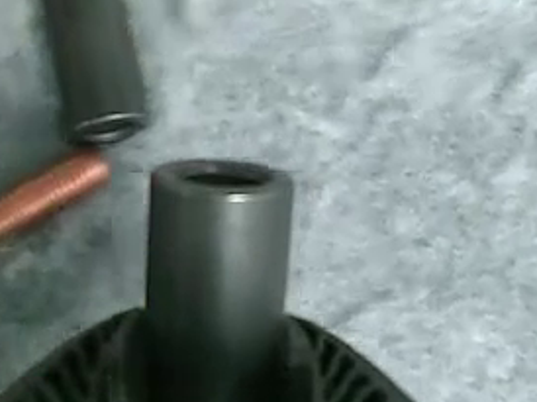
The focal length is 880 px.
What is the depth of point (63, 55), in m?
0.178
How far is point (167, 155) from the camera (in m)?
0.185
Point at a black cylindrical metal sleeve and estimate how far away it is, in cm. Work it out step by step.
Location: (95, 59)
Edges: (52, 60), (133, 46)
Size in the image = √((133 - 52)² + (60 - 46)²) = 82 px
Actual size ≈ 1.7 cm
Distance = focal length × actual size / size in the image = 880 × 1.7 / 82 = 18.2 cm
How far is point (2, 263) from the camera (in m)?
0.180
